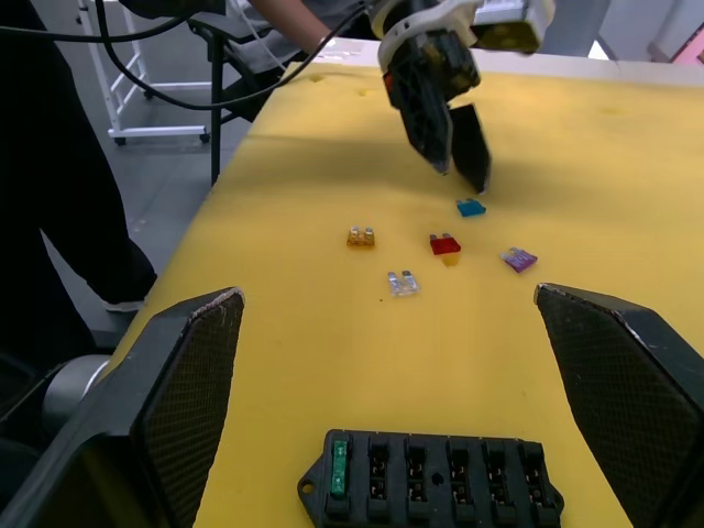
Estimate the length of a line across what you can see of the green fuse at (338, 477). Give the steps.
True span ≈ 2.3 cm
Opposite edges: (337, 498), (340, 440)
Span in pixels = sqrt((340 - 337)^2 + (498 - 440)^2) = 58 px
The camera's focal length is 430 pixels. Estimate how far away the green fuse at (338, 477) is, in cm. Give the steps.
Distance = focal length * true span / span in pixels = 430 * 2.3 / 58 = 17.1 cm
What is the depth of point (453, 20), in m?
0.289
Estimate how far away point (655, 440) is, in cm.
6.5
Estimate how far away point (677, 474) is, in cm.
6.1
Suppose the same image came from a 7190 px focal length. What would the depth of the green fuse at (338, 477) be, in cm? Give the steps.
Distance = focal length * true span / span in pixels = 7190 * 2.3 / 58 = 285.1 cm
